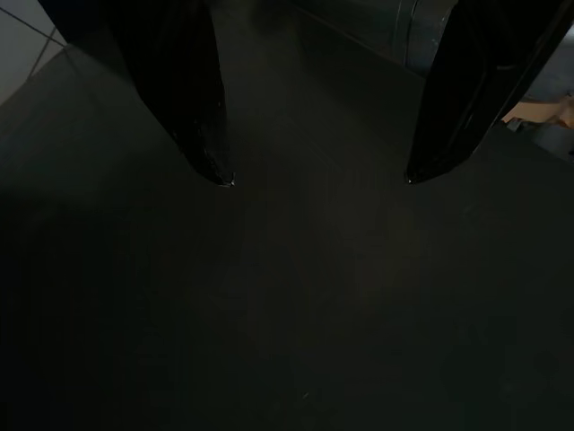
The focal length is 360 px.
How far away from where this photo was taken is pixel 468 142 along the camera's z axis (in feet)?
0.270
